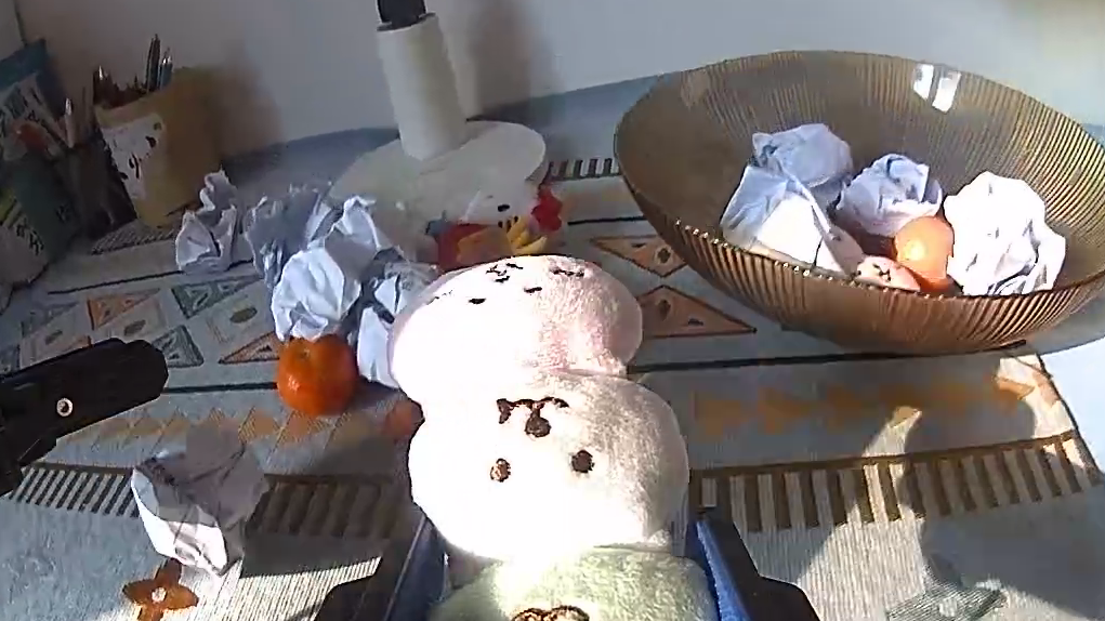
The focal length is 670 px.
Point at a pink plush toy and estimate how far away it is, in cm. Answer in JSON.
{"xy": [528, 312], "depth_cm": 13.2}
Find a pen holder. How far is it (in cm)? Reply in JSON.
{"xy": [161, 141], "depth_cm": 46.9}
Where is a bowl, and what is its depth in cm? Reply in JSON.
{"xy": [685, 145], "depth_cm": 36.8}
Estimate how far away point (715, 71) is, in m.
0.38
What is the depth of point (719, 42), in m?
0.47
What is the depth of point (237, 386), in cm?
33.1
